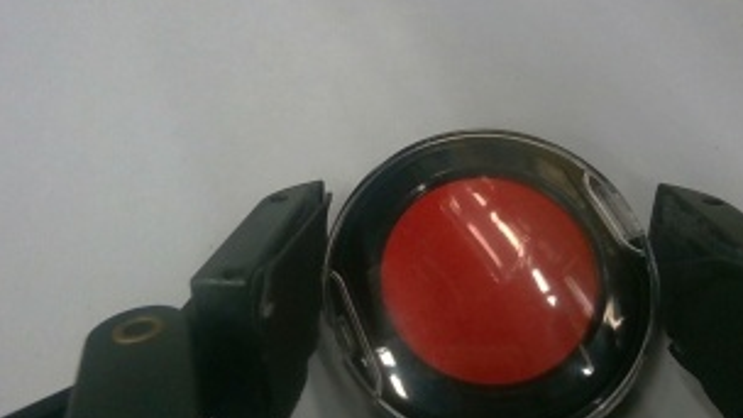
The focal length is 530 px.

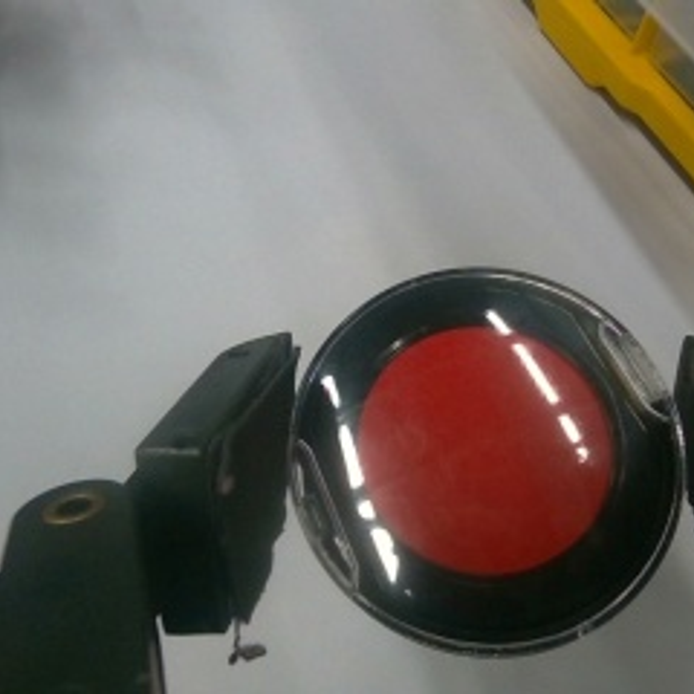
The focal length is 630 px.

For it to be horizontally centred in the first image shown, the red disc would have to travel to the left.
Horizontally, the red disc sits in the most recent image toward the right.
